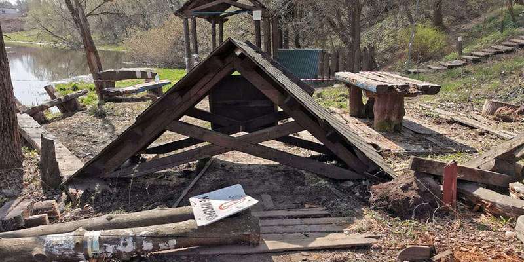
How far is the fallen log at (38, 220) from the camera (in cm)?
399.2
